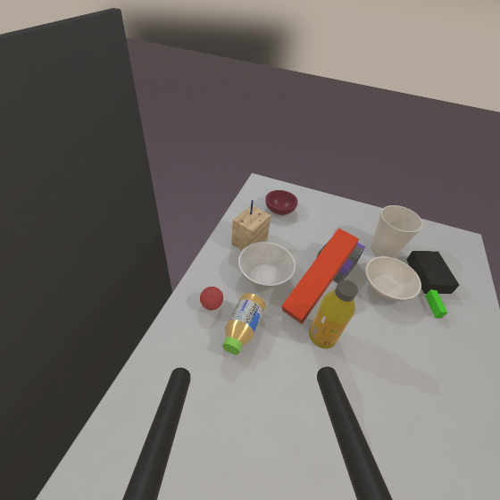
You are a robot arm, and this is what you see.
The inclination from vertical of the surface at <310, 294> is 68 deg.
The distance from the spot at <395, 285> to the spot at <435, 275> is 0.083 meters.
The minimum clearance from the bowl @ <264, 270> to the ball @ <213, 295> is 0.052 meters.
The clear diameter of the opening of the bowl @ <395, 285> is 0.100 meters.
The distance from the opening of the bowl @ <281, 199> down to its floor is 0.030 meters.
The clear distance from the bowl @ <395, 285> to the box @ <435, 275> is 0.022 meters.
